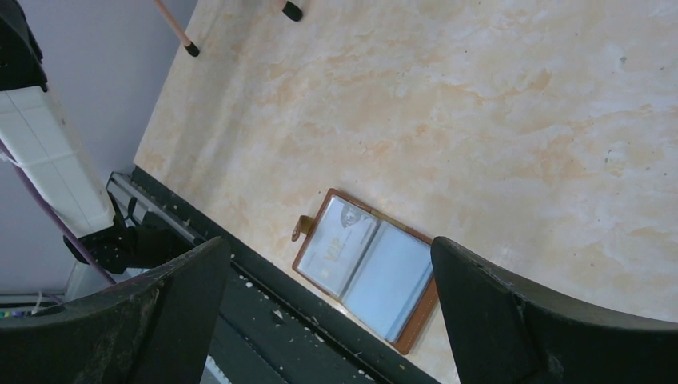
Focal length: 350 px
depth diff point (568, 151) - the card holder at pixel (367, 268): -0.07 metres
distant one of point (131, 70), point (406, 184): point (131, 70)
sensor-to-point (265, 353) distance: 0.40 metres
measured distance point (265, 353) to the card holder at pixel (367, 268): 0.17 metres
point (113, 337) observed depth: 0.07 metres
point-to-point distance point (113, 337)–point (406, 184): 0.31 metres
